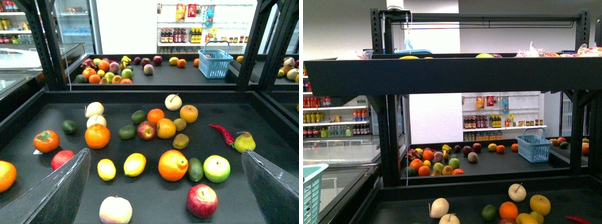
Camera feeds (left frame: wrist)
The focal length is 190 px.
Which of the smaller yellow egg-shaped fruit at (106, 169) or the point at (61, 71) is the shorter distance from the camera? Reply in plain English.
Of the smaller yellow egg-shaped fruit at (106, 169) and the point at (61, 71), the shallower in depth is the smaller yellow egg-shaped fruit at (106, 169).
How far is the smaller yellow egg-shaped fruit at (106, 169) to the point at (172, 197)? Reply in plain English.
Measured in 3D, the distance from the smaller yellow egg-shaped fruit at (106, 169) to the point at (172, 197) is 219 millimeters.
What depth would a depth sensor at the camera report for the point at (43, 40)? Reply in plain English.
The picture puts the point at (43, 40) at a depth of 916 millimeters.
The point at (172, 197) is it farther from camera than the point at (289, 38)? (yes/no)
No.
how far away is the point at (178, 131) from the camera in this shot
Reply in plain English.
The distance between the lens and the point at (178, 131) is 821 millimeters.
